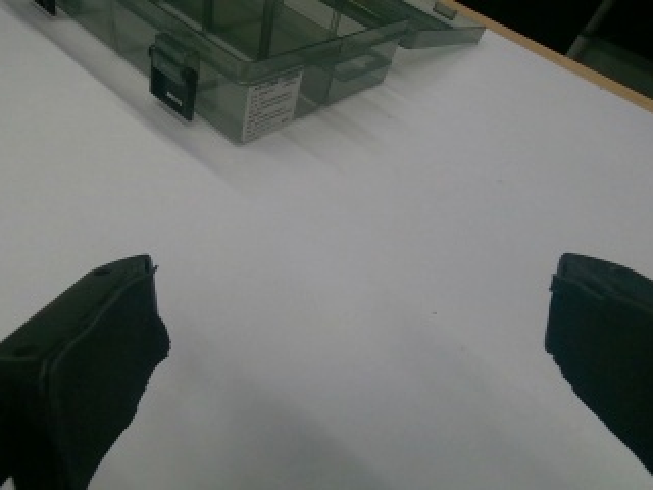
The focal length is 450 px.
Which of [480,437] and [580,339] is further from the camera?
[480,437]

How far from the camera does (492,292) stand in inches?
7.24

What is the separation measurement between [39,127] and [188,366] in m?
0.129

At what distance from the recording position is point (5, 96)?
192 millimetres

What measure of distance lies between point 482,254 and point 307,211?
0.262 feet

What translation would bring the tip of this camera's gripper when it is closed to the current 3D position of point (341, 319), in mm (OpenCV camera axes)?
(0, 20, 45)

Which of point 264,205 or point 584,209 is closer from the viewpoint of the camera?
point 264,205

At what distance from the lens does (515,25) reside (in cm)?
151.1

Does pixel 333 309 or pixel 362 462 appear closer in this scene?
pixel 362 462

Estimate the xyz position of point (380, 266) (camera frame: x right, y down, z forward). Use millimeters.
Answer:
(22, 9, 179)

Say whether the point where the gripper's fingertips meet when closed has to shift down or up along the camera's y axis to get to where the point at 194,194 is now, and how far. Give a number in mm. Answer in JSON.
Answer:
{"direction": "up", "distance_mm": 27}

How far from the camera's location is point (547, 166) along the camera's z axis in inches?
10.37

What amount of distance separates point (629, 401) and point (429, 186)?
160mm

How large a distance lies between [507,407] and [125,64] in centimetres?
23.9

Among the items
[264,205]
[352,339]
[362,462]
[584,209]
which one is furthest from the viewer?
[584,209]

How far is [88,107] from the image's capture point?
0.201m

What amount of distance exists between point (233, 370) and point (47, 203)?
9.5 centimetres

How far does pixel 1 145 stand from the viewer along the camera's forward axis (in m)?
0.172

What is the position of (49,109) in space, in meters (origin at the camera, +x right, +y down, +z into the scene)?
(-0.124, -0.061, 0.194)

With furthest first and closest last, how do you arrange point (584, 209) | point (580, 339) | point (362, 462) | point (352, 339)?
point (584, 209)
point (352, 339)
point (362, 462)
point (580, 339)

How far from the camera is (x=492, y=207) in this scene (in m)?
0.224

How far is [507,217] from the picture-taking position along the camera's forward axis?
0.724ft

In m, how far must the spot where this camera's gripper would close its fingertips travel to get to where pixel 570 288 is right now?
0.049

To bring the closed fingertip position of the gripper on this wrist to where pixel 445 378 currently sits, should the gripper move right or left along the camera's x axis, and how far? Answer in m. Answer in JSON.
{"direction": "right", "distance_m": 0.035}

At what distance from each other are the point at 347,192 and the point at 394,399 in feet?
0.318

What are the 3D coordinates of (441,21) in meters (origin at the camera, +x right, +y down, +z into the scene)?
(0.095, -0.185, 0.368)

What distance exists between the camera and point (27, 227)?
15.0 centimetres
